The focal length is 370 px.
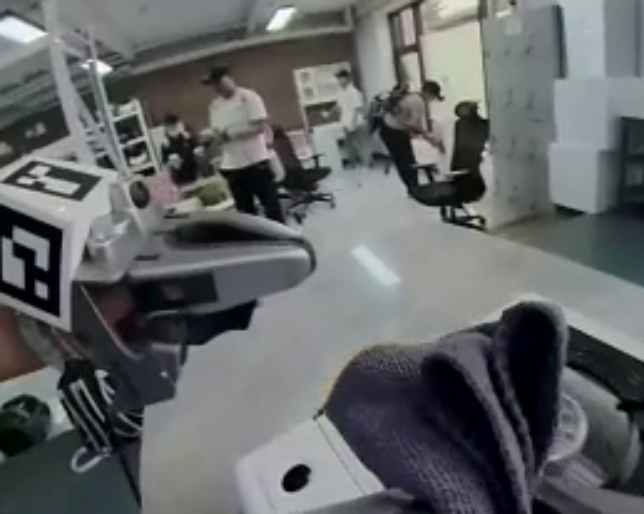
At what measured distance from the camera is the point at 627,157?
189.4 cm

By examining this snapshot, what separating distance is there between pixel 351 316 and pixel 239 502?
0.985ft

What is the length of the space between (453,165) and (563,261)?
106.46 inches

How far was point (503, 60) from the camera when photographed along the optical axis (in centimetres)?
271.6

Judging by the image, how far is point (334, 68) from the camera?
19.406 feet

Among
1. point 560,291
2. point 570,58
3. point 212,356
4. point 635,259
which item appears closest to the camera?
point 560,291

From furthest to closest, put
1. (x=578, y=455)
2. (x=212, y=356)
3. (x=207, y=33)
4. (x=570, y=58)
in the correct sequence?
(x=207, y=33), (x=570, y=58), (x=212, y=356), (x=578, y=455)

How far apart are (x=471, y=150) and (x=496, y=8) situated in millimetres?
1964

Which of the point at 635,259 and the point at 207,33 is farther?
the point at 207,33

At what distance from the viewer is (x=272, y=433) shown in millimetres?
408

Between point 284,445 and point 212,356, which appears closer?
point 284,445

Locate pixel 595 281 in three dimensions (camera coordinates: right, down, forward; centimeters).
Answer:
(38.6, 3.0, 44.8)

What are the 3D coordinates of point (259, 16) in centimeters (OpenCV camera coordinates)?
(-110.1, -332.9, 535.4)

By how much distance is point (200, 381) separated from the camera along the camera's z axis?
0.547m

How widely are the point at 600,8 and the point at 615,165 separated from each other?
105.7 cm

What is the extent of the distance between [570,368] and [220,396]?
424 millimetres

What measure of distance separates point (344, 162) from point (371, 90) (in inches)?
47.81

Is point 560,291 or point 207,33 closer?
point 560,291

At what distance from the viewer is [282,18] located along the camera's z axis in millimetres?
5013

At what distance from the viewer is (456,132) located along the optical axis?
116.54 inches

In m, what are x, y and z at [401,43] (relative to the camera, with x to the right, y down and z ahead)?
(0.940, -3.200, 5.389)

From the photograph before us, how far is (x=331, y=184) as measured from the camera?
5.617m

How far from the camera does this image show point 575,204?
7.565 feet
